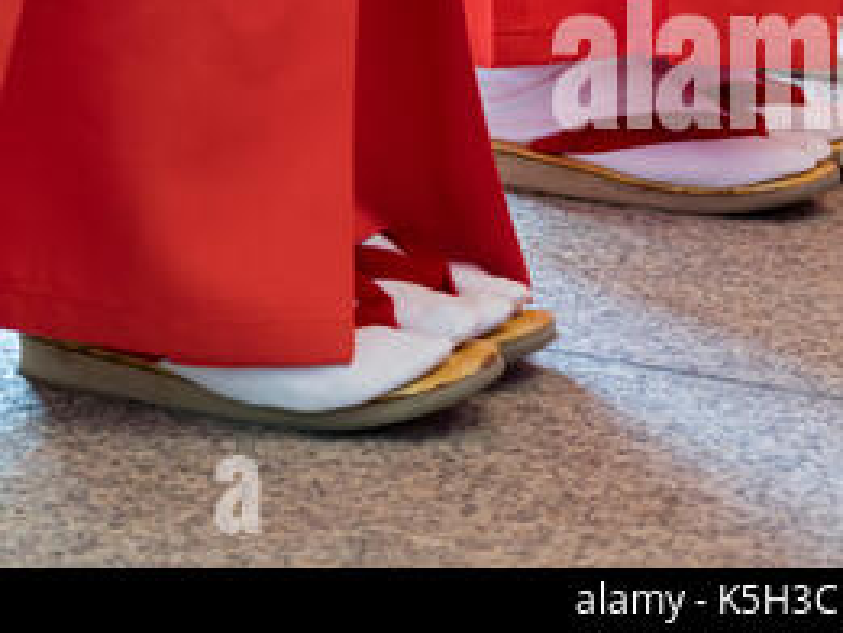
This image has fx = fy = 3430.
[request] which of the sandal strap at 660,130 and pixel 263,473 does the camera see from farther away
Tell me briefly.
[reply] Probably the sandal strap at 660,130.
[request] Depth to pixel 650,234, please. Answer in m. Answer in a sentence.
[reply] Its depth is about 1.78 meters.
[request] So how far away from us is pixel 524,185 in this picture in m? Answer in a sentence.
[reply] That's 1.85 meters.
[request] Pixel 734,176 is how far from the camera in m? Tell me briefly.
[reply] About 1.81 meters.
